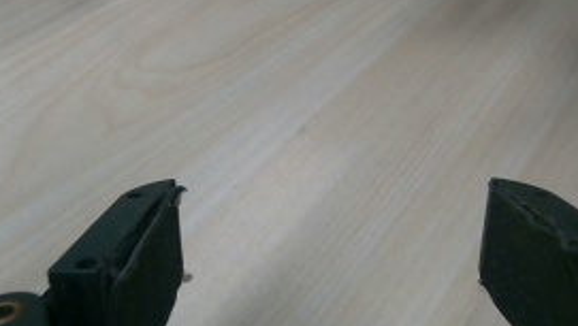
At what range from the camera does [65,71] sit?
0.628 feet

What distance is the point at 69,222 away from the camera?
6.12 inches

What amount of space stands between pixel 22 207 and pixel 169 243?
0.098 meters

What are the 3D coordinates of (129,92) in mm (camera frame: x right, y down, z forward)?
(-65, -28, 189)

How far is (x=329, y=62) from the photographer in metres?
0.213

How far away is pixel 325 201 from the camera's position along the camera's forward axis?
17.2 cm

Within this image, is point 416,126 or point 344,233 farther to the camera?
point 416,126

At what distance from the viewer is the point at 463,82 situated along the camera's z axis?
0.217 m

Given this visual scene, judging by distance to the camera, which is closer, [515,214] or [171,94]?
[515,214]

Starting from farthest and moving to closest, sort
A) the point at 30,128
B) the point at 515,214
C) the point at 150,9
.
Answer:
the point at 150,9
the point at 30,128
the point at 515,214

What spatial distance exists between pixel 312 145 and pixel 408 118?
0.047m

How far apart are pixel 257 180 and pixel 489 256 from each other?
0.098 metres

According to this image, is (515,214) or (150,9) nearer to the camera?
(515,214)

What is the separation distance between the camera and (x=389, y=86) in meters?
0.209

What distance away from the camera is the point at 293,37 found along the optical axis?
0.721ft

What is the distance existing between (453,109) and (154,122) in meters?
0.128

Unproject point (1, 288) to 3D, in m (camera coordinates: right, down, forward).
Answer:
(-0.088, 0.038, 0.141)

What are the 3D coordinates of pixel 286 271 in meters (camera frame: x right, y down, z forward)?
(-0.001, 0.037, 0.155)

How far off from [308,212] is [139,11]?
126mm

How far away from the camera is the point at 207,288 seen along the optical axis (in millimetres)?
148

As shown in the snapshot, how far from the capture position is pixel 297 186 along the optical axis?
0.174 m

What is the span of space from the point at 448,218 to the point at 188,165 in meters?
0.100

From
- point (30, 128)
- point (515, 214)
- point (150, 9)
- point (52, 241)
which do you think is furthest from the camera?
point (150, 9)
